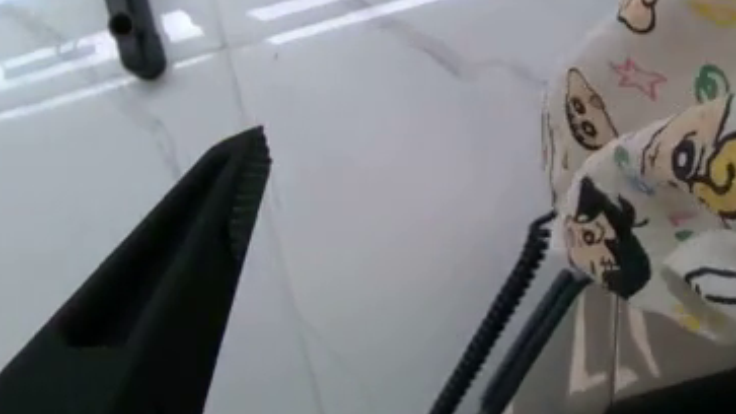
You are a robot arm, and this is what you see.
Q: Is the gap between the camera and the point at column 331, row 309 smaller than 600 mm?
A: Nope.
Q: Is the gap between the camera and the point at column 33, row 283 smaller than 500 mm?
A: Nope.
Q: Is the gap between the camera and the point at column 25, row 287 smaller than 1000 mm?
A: Yep.
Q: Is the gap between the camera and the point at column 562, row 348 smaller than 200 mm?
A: Nope.
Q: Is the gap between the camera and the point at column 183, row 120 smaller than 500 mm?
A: Nope.
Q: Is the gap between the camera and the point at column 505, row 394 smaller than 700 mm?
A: Yep.
